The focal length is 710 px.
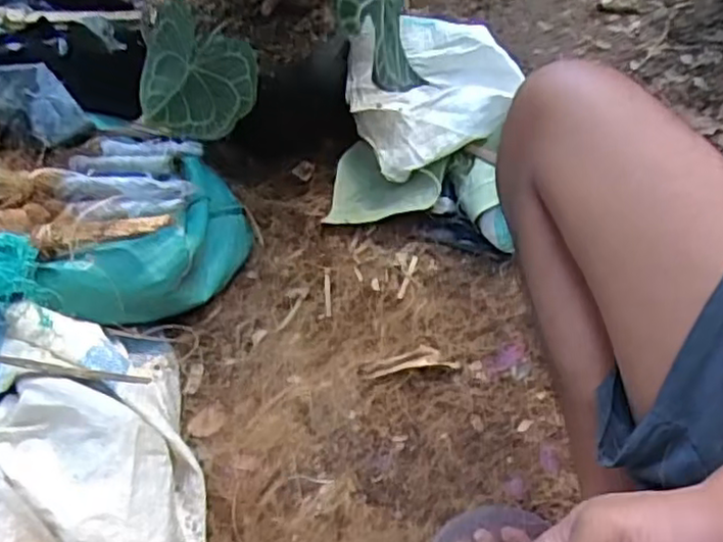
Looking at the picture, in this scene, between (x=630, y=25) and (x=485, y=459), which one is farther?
(x=630, y=25)

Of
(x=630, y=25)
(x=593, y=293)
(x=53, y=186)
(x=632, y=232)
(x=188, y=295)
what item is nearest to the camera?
(x=632, y=232)

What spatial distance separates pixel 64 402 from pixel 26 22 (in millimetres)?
598

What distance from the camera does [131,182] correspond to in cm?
77.2

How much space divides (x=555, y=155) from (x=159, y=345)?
0.517 metres

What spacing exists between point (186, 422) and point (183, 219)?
8.96 inches

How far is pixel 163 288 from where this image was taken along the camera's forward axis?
78.5 centimetres

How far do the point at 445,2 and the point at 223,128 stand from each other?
569 millimetres

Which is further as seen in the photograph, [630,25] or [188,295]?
[630,25]

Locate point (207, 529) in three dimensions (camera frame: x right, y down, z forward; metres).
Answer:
(-0.155, 0.266, 0.743)

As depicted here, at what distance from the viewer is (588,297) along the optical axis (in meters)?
0.509

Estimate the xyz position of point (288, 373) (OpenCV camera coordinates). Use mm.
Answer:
(-82, 119, 831)

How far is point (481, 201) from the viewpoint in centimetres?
86.7

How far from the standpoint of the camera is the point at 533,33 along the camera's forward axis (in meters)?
1.159

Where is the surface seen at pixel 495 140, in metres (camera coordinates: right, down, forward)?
(0.176, -0.169, 0.910)

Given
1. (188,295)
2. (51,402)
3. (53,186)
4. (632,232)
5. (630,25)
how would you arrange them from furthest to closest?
(630,25) > (188,295) > (53,186) > (51,402) > (632,232)

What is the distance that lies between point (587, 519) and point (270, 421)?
21.86 inches

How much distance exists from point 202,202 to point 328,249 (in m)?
0.177

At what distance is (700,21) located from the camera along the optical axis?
115.5 centimetres

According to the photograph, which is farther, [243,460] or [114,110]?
[114,110]

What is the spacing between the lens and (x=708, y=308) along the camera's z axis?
43.5 centimetres

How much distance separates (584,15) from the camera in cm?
118.8

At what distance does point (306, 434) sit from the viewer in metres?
0.790
